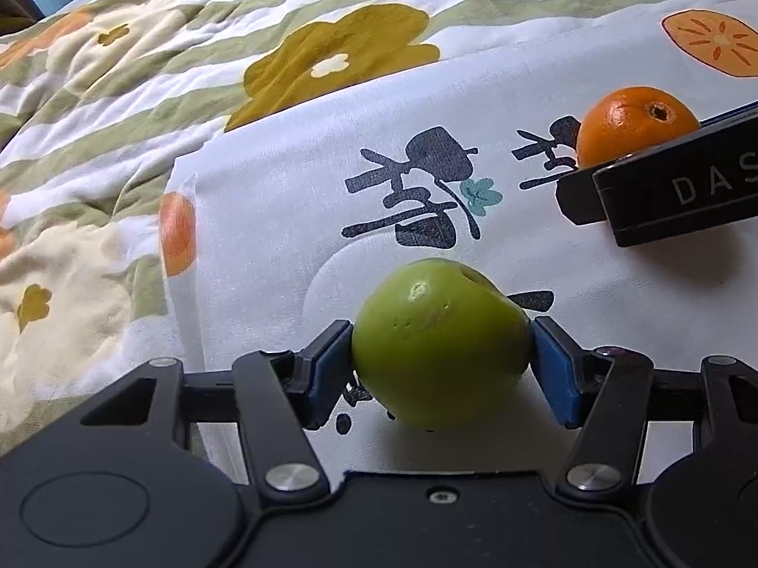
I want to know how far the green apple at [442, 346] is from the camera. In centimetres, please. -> The depth is 12.4 cm.
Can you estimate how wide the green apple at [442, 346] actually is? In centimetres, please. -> That'd be about 4.6 cm.
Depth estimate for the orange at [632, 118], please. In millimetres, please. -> Close to 188 mm.
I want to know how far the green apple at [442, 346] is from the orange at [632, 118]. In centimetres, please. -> Best guess: 12.0 cm.
